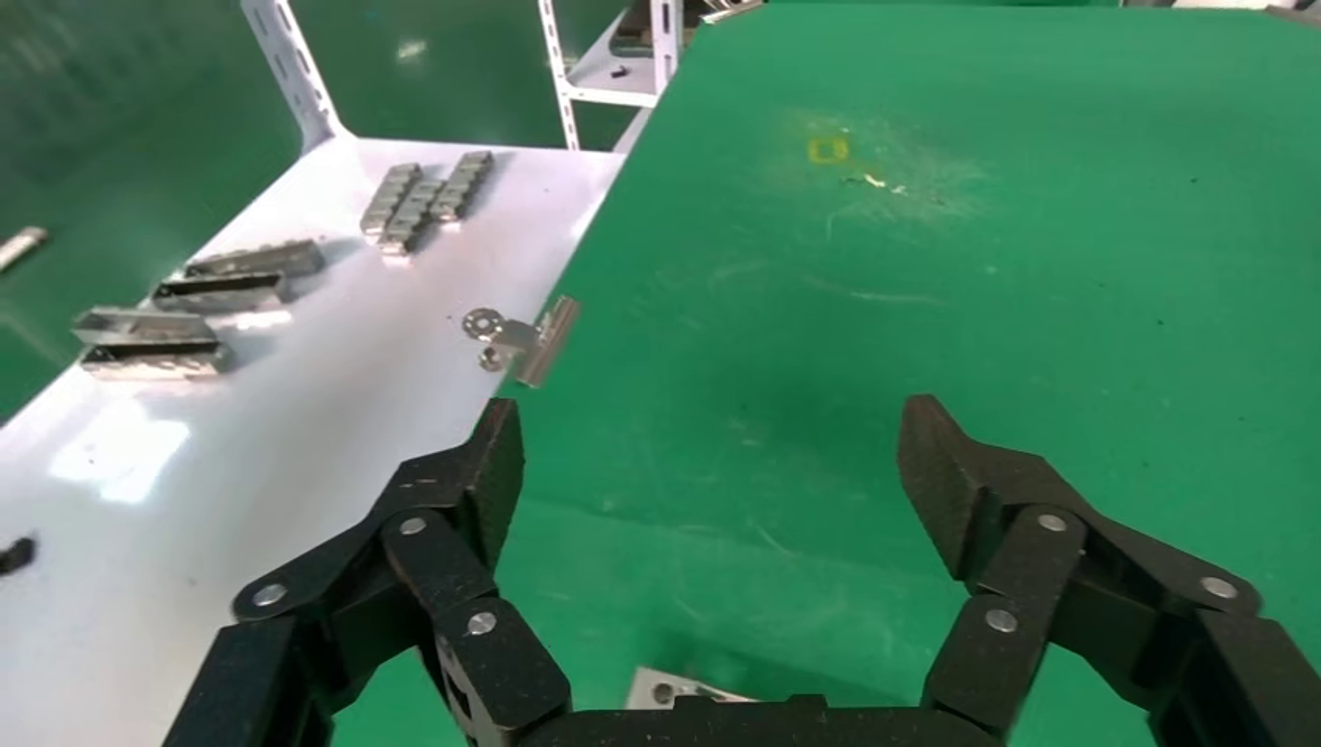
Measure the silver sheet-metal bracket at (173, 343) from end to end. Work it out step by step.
True span ~ 14.9 cm
Opposite edges: (86, 343), (221, 343)
Apparent span = 221 - 86 = 135 px
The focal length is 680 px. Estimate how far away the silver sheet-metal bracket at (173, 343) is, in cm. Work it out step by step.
Distance = focal length * true span / apparent span = 680 * 14.9 / 135 = 75.1 cm
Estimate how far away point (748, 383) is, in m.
0.452
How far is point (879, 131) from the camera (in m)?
0.639
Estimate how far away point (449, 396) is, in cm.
67.6
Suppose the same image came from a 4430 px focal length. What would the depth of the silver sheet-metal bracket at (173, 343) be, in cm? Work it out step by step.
Distance = focal length * true span / apparent span = 4430 * 14.9 / 135 = 488.9 cm
